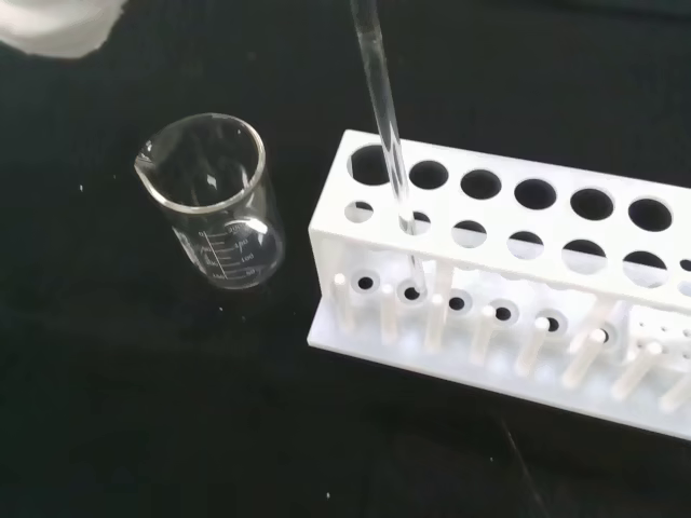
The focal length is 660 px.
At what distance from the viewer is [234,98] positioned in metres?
0.517

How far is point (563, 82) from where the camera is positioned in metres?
0.501

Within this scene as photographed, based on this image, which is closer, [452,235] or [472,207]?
[472,207]

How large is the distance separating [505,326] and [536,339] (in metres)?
0.059

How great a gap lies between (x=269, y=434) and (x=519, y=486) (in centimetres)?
14.1

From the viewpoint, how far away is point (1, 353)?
0.420 meters

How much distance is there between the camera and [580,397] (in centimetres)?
37.4

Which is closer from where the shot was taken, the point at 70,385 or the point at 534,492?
the point at 534,492

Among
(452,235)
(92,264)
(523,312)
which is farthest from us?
(92,264)

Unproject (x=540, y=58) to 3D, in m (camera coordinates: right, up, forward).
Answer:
(0.149, 0.156, 0.515)

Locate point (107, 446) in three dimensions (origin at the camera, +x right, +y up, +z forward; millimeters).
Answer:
(-139, -108, 385)

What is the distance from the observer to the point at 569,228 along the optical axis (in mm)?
335

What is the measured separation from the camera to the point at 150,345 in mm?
415

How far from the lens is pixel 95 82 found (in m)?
0.537

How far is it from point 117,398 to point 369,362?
153 mm

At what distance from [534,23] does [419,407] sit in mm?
334

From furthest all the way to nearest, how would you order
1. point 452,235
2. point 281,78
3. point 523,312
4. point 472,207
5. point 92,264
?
point 281,78 > point 92,264 > point 523,312 > point 452,235 > point 472,207

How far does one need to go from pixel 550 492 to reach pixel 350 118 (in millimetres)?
293

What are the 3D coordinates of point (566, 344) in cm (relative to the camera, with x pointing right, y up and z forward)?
(12.8, -5.0, 38.8)

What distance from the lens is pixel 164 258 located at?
1.465 feet

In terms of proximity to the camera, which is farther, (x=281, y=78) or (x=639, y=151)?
(x=281, y=78)

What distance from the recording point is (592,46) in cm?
51.7

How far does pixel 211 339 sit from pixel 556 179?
0.226m
